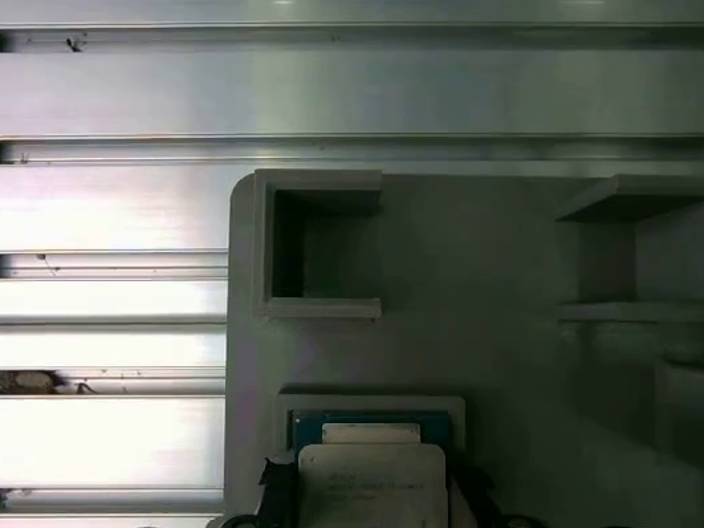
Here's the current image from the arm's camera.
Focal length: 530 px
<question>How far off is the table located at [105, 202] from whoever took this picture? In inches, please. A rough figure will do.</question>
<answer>roughly 7 in</answer>
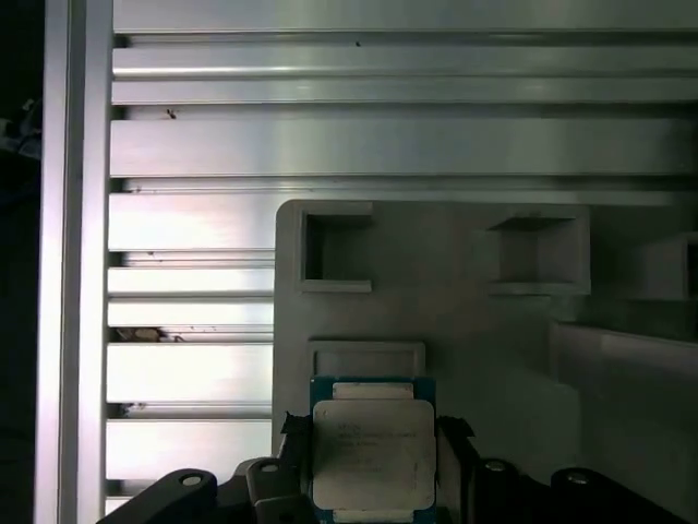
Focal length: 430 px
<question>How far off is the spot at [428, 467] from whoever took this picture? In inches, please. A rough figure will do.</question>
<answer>roughly 6 in</answer>
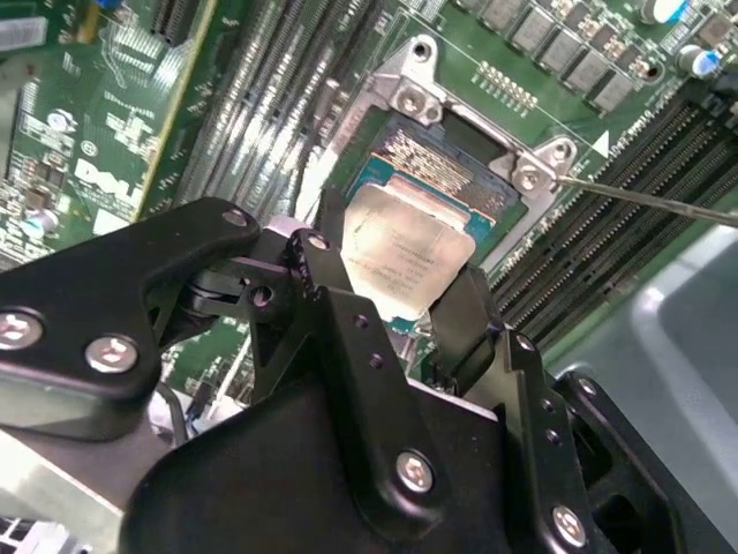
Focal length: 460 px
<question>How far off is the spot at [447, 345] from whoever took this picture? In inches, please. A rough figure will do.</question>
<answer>roughly 6 in</answer>
